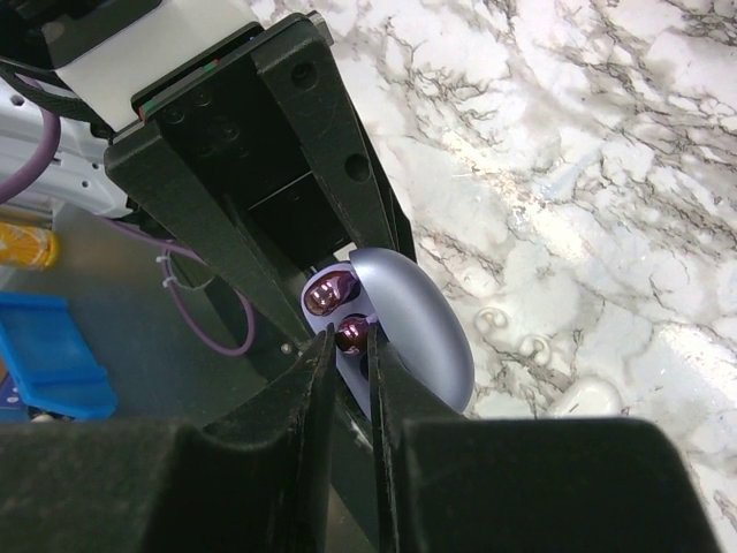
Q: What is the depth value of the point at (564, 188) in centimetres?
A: 40.2 centimeters.
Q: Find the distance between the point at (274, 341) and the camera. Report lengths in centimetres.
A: 50.7 centimeters.
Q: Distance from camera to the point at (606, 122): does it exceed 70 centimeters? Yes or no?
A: No.
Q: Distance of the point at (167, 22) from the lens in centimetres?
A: 13.1 centimeters.
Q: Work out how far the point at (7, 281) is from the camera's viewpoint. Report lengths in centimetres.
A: 71.4 centimeters.
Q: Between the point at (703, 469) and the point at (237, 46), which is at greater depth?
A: The point at (703, 469).
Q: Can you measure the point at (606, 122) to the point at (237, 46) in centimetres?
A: 36.0 centimeters.
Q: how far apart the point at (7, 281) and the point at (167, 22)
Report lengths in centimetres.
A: 78.6 centimeters.
